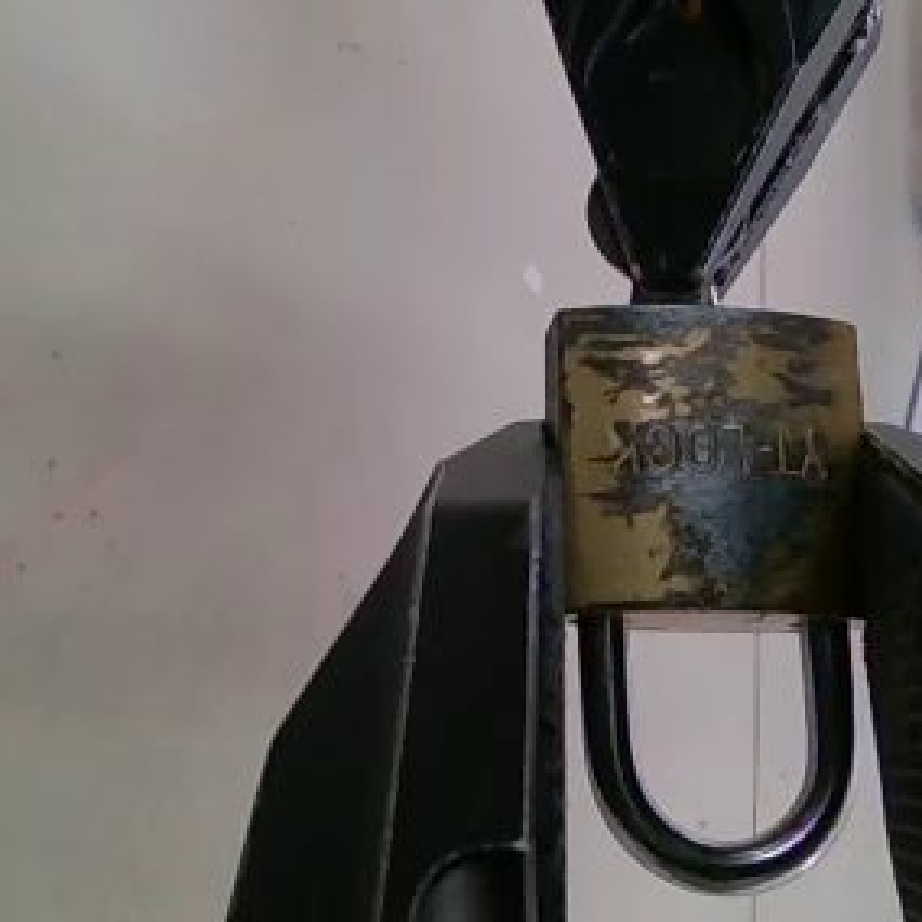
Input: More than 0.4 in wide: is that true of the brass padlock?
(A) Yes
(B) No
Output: (A) Yes
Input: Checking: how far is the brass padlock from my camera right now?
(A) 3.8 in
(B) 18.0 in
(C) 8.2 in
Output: (A) 3.8 in
